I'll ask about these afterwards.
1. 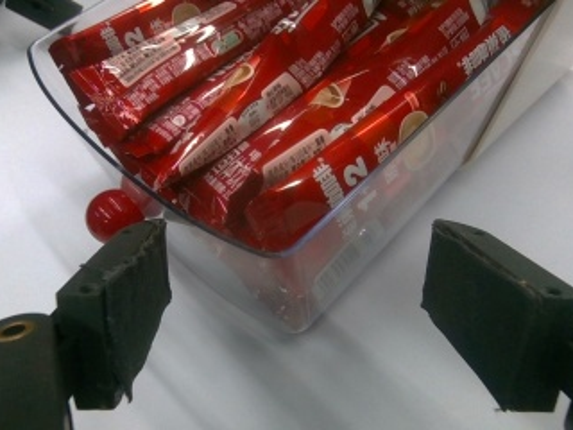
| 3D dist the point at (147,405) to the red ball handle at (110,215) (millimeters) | 58 |
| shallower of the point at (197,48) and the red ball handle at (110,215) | red ball handle at (110,215) |
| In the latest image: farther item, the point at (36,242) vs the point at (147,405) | point at (36,242) |
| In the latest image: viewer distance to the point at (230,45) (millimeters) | 143 |
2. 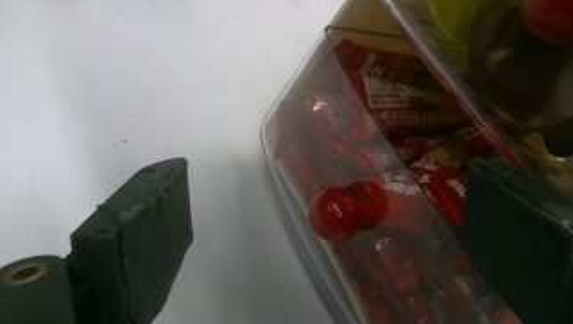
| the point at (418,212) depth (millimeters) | 125 |
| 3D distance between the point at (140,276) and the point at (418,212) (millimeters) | 88 |
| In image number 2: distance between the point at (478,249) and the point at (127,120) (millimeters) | 150 |
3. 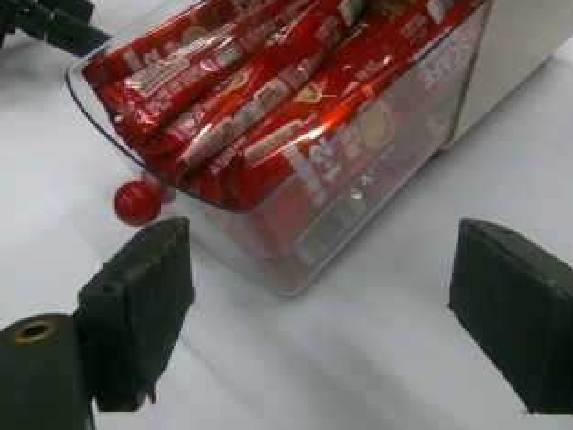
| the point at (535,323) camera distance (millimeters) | 70 |
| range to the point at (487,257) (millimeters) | 83 |
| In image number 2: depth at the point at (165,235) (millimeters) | 82 |
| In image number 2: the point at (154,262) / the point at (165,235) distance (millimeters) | 7 |
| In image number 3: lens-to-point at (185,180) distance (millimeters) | 143 |
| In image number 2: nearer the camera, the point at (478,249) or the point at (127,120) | point at (478,249) |
